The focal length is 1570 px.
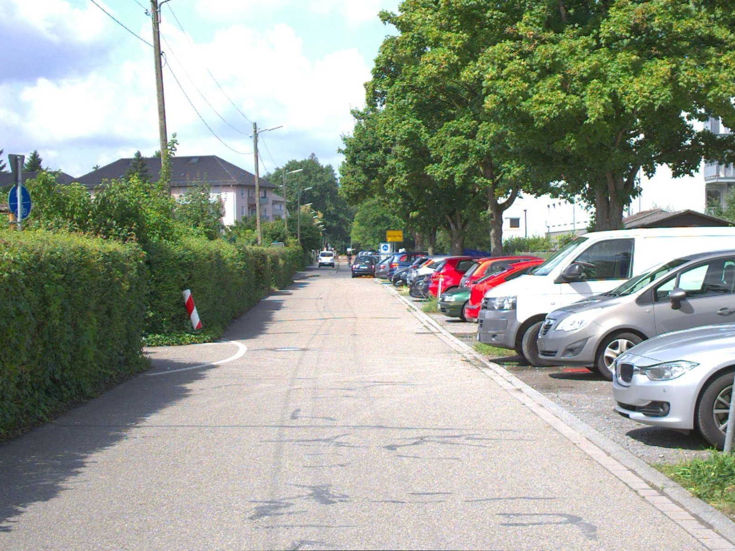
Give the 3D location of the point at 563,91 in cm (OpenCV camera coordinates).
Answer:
(275, -257, 2210)

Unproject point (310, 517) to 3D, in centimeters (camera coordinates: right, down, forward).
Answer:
(-33, 142, 929)

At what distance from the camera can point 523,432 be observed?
1393 cm

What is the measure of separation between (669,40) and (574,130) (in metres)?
1.98

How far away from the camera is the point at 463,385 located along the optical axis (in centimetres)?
1889

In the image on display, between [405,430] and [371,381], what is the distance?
18.1 feet

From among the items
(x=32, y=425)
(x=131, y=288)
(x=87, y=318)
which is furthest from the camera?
(x=131, y=288)

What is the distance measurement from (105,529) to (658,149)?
1633 cm

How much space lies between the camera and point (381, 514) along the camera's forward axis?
933 cm

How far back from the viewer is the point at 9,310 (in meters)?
12.3

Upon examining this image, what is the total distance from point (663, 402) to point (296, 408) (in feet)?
15.9

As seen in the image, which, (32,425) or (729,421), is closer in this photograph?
(729,421)

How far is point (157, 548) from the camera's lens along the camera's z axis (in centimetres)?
830

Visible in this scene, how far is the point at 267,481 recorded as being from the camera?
35.0ft

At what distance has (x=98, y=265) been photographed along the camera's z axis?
53.8 feet

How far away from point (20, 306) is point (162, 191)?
17614 millimetres

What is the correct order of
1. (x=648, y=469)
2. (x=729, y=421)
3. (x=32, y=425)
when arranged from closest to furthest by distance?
(x=648, y=469)
(x=729, y=421)
(x=32, y=425)

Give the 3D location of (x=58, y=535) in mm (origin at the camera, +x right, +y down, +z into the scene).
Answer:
(-1702, 1420, 8665)

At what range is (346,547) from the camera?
8.29 metres

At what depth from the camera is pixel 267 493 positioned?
1028cm

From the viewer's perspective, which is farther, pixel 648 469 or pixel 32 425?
pixel 32 425

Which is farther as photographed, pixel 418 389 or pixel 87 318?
pixel 418 389

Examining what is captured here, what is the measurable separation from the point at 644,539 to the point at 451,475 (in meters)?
2.69
